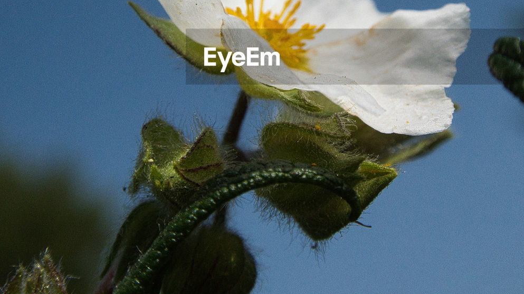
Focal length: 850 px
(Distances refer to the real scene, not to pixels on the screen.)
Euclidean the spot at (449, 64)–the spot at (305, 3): 2 centimeters
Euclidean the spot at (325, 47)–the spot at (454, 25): 1 centimeter
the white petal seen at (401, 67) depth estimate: 6 centimeters
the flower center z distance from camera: 7 centimeters
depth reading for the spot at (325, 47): 6 centimeters
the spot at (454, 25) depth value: 6 centimeters
